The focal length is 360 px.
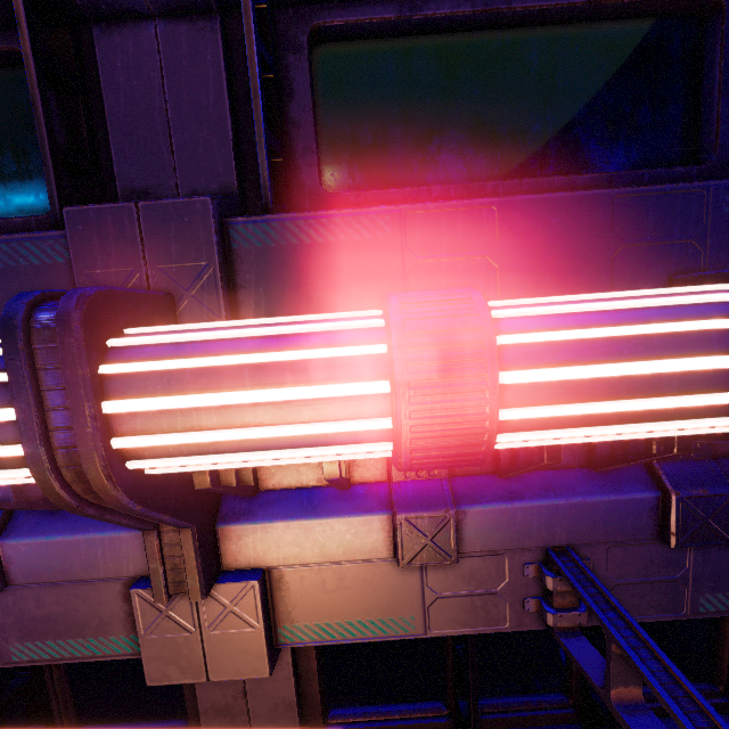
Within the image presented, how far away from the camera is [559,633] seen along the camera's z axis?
2.49 meters

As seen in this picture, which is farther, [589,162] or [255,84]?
[589,162]

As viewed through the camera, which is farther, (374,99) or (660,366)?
(374,99)

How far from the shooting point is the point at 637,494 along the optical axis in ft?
8.22

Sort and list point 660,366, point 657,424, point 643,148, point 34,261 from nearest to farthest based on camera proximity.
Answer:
1. point 660,366
2. point 657,424
3. point 34,261
4. point 643,148

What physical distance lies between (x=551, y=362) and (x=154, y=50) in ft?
10.6

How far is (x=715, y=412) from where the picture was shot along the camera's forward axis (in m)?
1.62

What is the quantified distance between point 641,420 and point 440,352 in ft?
3.32

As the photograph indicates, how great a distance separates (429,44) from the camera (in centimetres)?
278

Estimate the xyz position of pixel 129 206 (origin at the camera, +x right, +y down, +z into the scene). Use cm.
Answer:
(-136, -92, 212)

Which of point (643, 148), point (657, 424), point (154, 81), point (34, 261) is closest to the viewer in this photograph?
point (657, 424)

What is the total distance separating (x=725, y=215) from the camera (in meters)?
2.27

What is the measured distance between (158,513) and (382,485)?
4.63 feet

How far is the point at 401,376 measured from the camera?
144 centimetres

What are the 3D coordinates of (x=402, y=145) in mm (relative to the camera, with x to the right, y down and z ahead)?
(300, -1726, 2869)

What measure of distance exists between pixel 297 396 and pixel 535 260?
5.76 feet

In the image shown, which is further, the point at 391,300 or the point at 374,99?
the point at 374,99

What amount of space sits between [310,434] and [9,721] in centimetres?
492

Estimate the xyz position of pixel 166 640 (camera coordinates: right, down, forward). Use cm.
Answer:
(-135, 189, 249)

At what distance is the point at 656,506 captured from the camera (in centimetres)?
251

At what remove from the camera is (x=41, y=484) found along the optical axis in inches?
60.9

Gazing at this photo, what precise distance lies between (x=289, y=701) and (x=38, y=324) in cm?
362

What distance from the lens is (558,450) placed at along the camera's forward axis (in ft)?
6.12
